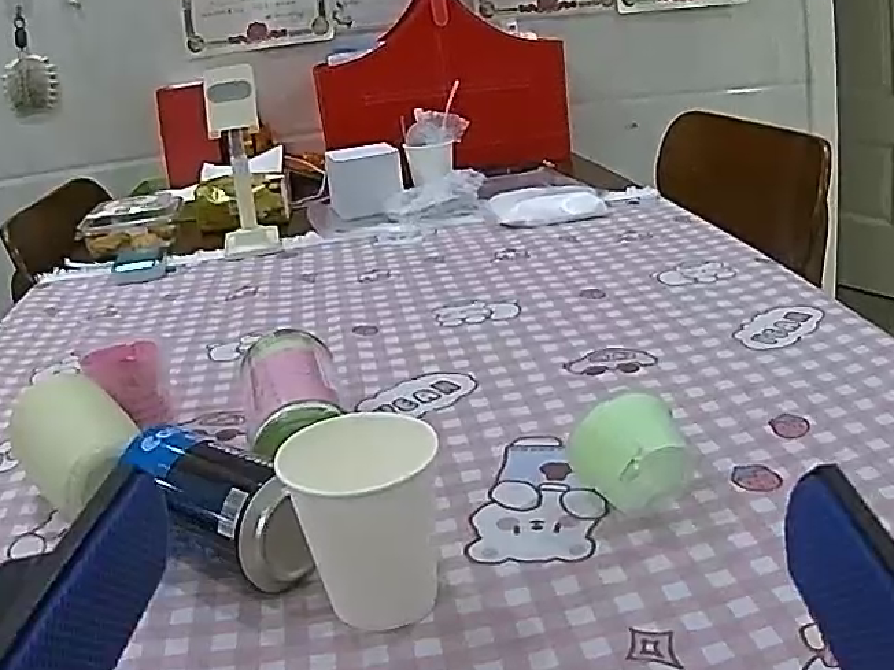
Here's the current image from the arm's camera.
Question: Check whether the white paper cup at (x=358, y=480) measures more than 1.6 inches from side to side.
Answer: Yes

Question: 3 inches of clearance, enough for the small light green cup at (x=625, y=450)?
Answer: Yes

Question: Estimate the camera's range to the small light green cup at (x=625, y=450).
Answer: Approximately 16.5 inches.

